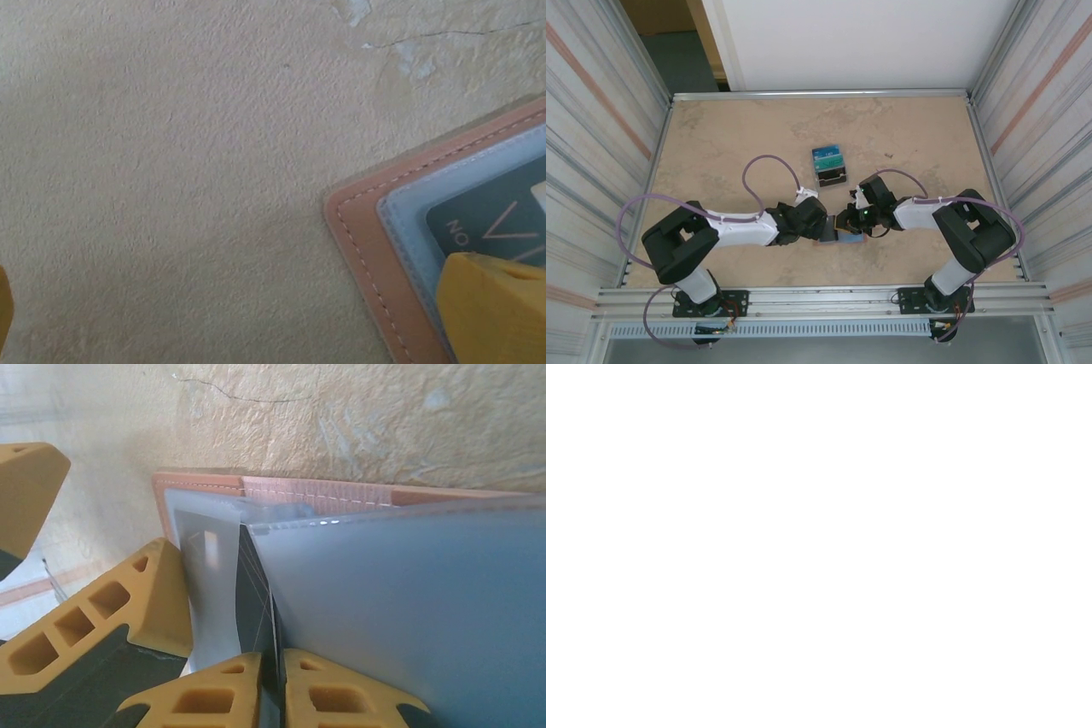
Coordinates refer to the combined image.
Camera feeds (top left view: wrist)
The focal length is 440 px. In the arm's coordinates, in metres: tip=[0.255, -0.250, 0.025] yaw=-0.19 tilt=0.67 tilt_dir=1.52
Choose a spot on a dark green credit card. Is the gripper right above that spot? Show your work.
Dark green credit card: at (518, 213)
Where the gripper would land: (226, 270)
Gap right in the image ≈ 0.066 m
Gap up in the image ≈ 0.014 m
Image right, in the arm's axes = (cos(yaw), sin(yaw)) = (cos(-0.19), sin(-0.19)) = (0.982, -0.189)
Image up, in the arm's axes = (-sin(yaw), cos(yaw)) = (0.189, 0.982)
Move = gap right · image right + gap up · image up = 0.066 · (0.982, -0.189) + 0.014 · (0.189, 0.982) = (0.067, 0.001) m
Goal = tip + move = (0.255, -0.250) + (0.067, 0.001) = (0.322, -0.249) m
Distance to move = √(0.067² + 0.001²) = 0.067 m
Lined up (within 0.02 m)? 0.067 ≥ 0.02, so no
